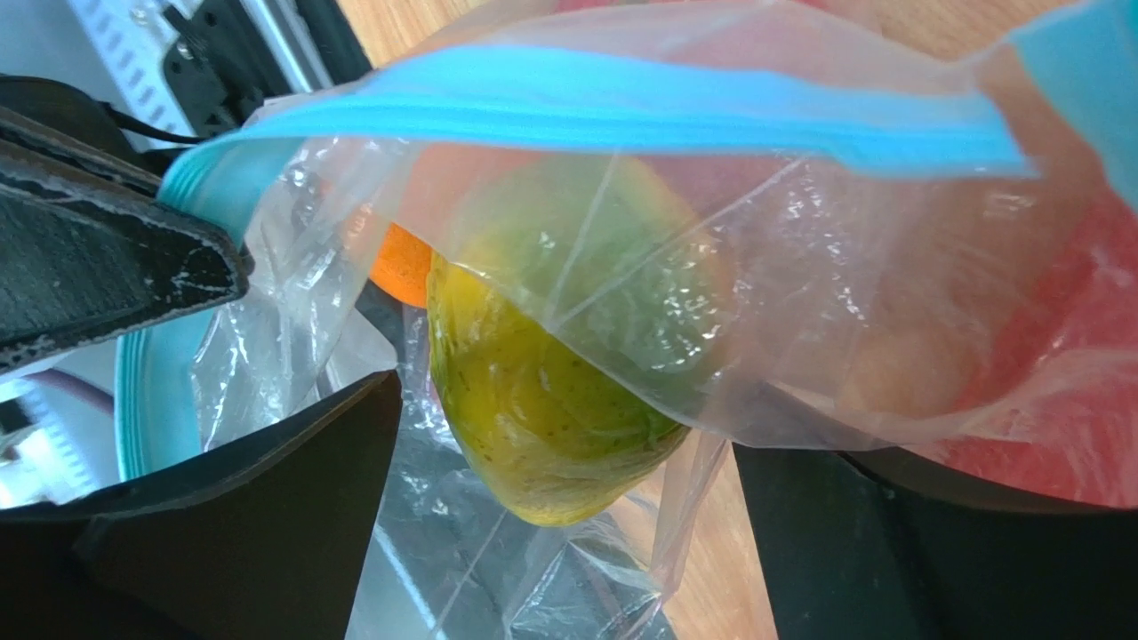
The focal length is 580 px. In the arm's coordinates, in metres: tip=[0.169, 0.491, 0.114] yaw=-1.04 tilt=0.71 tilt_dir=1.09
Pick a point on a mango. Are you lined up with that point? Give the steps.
Mango: pixel (562, 386)
Spot straight below the gripper: (558, 383)
Error right in the picture ~ 0.013 m
Error up in the picture ~ 0.013 m
Picture right, in the arm's axes = (cos(yaw), sin(yaw)) = (cos(-1.04), sin(-1.04)) = (0.506, -0.862)
Picture up, in the arm's axes = (-sin(yaw), cos(yaw)) = (0.862, 0.506)
Move = error right * picture right + error up * picture up = 0.013 * (0.506, -0.862) + 0.013 * (0.862, 0.506) = (0.018, -0.005) m
New position = tip + move = (0.169, 0.491) + (0.018, -0.005) = (0.187, 0.486) m
Length of the move = sqrt(0.018**2 + (-0.005)**2) = 0.019 m
Lined up (within 0.02 m)? 0.019 < 0.02, so yes
